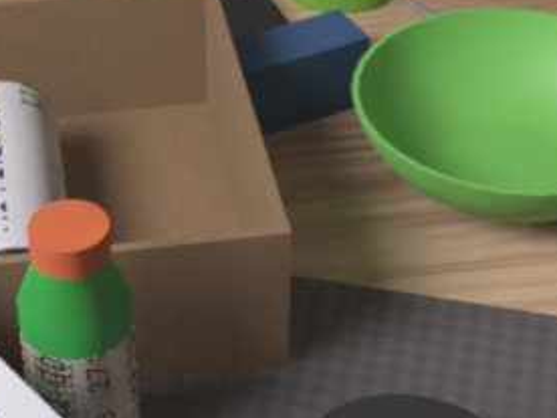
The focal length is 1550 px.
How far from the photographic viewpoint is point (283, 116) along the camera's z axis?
79.8 cm

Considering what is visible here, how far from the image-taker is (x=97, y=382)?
0.584 metres

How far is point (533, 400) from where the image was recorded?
0.661 meters

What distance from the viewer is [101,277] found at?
56.5cm
